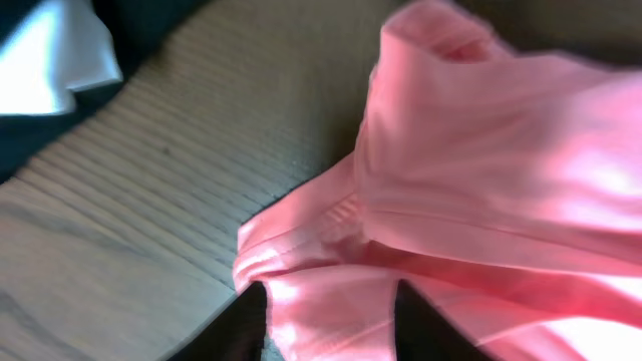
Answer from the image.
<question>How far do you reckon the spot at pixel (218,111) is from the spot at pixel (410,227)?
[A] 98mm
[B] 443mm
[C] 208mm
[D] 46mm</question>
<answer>[A] 98mm</answer>
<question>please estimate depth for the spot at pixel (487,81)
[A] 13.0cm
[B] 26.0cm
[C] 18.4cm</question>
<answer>[A] 13.0cm</answer>
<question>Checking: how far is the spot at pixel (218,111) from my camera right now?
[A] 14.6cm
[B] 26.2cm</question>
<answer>[A] 14.6cm</answer>
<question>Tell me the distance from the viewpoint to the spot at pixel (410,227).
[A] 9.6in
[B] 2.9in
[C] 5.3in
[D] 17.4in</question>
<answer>[C] 5.3in</answer>
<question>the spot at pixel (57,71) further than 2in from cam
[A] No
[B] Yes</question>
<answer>[B] Yes</answer>
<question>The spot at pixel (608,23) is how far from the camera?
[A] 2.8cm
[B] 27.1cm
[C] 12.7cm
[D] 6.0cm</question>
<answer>[C] 12.7cm</answer>
